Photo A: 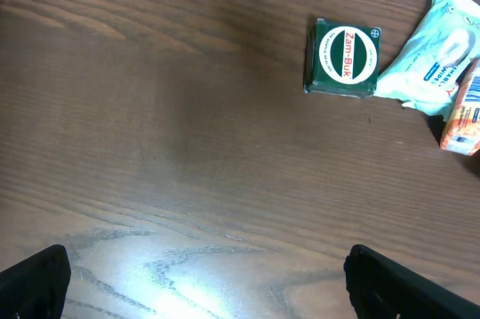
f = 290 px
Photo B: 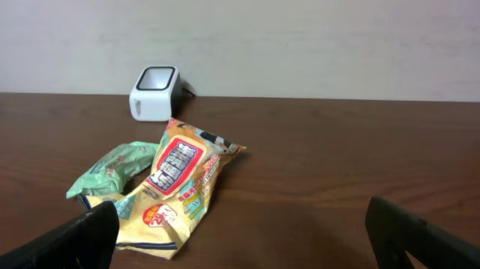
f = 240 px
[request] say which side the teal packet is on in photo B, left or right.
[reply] Left
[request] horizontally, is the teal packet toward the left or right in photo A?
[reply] Right
